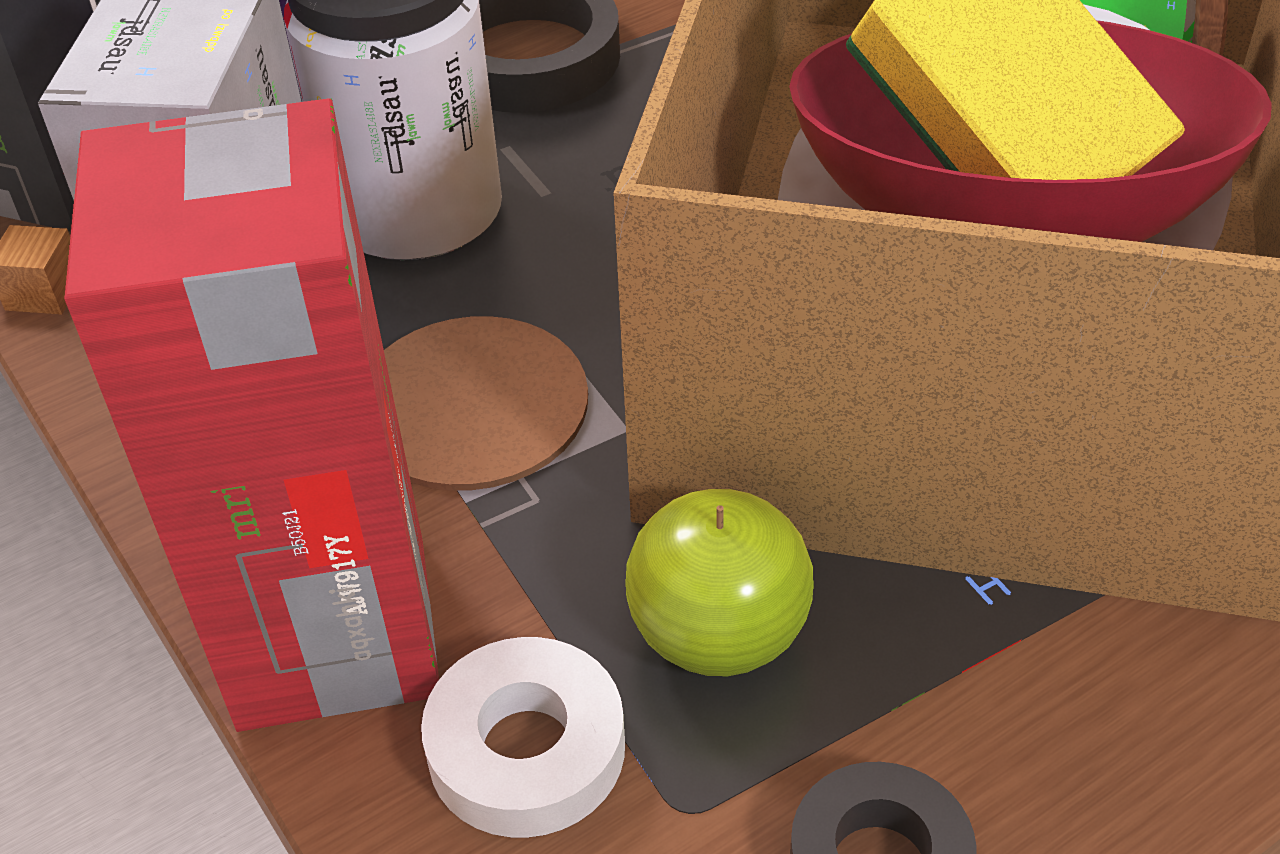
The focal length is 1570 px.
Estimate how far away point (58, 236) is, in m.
0.738
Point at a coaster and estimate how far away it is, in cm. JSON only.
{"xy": [484, 401], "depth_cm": 68.9}
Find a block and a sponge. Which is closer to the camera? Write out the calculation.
Block: at (34, 269), depth ≈ 72.4 cm
Sponge: at (1014, 87), depth ≈ 60.9 cm
Compare the depths: 60.9 < 72.4
Closer: sponge
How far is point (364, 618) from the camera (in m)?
0.547
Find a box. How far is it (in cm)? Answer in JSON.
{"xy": [256, 403], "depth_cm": 46.5}
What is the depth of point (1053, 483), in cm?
57.4
